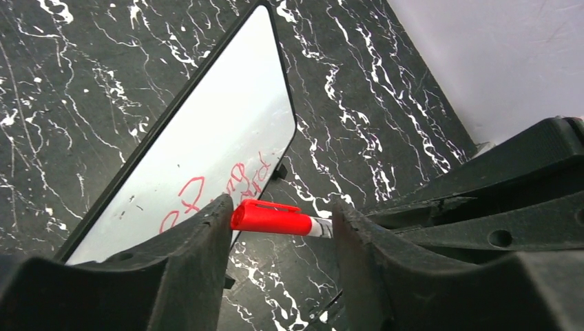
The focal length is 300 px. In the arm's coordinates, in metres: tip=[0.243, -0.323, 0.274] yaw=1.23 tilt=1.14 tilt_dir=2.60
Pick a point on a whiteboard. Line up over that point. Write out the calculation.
Whiteboard: pixel (213, 155)
Going straight down, the gripper lands at: (281, 203)
Gap right in the image ≈ -0.015 m
Gap up in the image ≈ 0.053 m
Image right, in the arm's axes = (cos(yaw), sin(yaw)) = (cos(1.23), sin(1.23)) = (0.334, 0.942)
Image up, in the arm's axes = (-sin(yaw), cos(yaw)) = (-0.942, 0.334)
Move = gap right × image right + gap up × image up = -0.015 × (0.334, 0.942) + 0.053 × (-0.942, 0.334) = (-0.055, 0.004) m
New position = tip + move = (0.243, -0.323) + (-0.055, 0.004) = (0.188, -0.319) m
Distance to move = √((-0.055)² + 0.004²) = 0.055 m
Lined up before the move (within 0.02 m)? 0.055 ≥ 0.02, so no
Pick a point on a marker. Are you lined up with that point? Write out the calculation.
Marker: pixel (256, 217)
Going straight down, the gripper lands at: (281, 203)
Gap right in the image ≈ -0.016 m
Gap up in the image ≈ -0.008 m
Image right, in the arm's axes = (cos(yaw), sin(yaw)) = (cos(1.23), sin(1.23)) = (0.334, 0.942)
Image up, in the arm's axes = (-sin(yaw), cos(yaw)) = (-0.942, 0.334)
Move = gap right × image right + gap up × image up = -0.016 × (0.334, 0.942) + (-0.008) × (-0.942, 0.334) = (0.002, -0.018) m
New position = tip + move = (0.243, -0.323) + (0.002, -0.018) = (0.245, -0.341) m
Distance to move = √(0.002² + (-0.018)²) = 0.018 m
Lined up (within 0.02 m)? 0.018 < 0.02, so yes
